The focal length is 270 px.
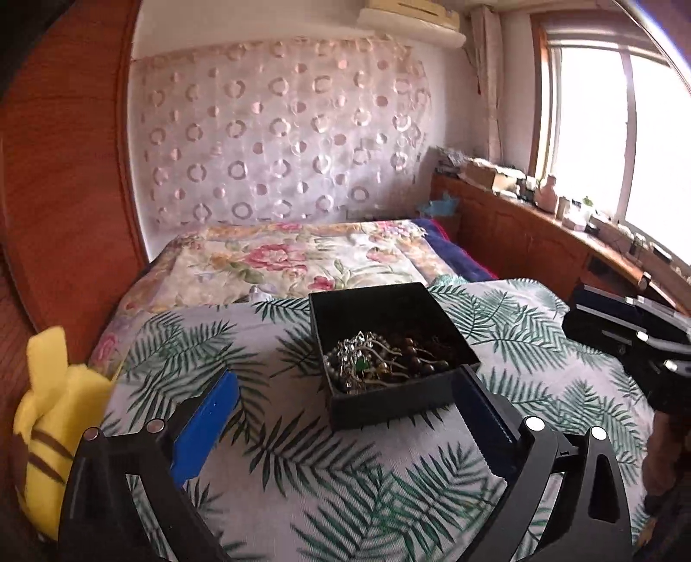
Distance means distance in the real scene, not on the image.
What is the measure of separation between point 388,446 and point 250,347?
0.18 m

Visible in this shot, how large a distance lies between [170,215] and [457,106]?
8.389 ft

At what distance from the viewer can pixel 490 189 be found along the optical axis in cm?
148.6

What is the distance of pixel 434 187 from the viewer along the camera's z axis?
206.1cm

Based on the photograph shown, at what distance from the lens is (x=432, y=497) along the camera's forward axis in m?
0.15

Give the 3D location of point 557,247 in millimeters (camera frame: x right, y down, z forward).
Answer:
(1103, -241, 1040)

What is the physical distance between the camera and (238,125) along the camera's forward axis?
151.4 centimetres

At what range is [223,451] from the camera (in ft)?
0.58

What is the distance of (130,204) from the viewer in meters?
0.84

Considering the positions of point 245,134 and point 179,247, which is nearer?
point 179,247

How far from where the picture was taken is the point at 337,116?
1.64 meters

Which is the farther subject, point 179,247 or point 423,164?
point 423,164

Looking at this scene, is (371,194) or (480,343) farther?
(371,194)

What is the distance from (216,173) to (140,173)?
2.209 ft

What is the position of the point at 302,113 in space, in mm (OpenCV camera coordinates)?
(-306, -1304, 1583)

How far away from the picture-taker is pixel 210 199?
1758 millimetres

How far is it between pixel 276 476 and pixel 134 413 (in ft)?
0.53
